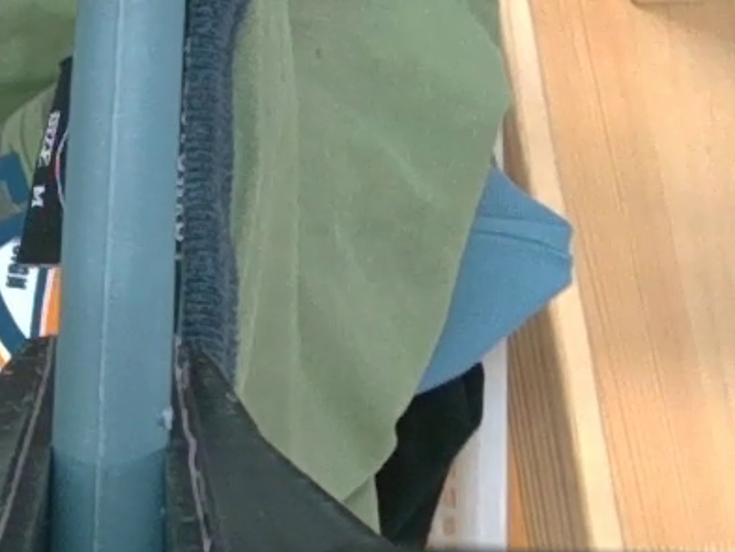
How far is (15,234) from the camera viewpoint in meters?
0.334

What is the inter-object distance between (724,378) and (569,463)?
4.74 inches

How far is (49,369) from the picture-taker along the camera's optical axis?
12.5 centimetres

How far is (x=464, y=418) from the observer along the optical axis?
433 millimetres

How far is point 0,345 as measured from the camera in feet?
1.082

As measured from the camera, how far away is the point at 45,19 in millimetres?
348

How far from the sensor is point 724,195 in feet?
2.073

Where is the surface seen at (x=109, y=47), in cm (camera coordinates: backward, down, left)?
(-12.1, -2.4, 2.7)

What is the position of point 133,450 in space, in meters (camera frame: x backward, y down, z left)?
(-0.112, 0.016, 0.022)

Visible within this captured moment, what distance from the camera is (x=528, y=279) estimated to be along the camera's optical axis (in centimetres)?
43.7

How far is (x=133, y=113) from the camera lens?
0.119 m

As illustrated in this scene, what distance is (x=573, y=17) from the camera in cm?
62.1

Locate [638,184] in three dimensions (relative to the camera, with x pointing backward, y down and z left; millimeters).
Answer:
(-616, -45, -125)
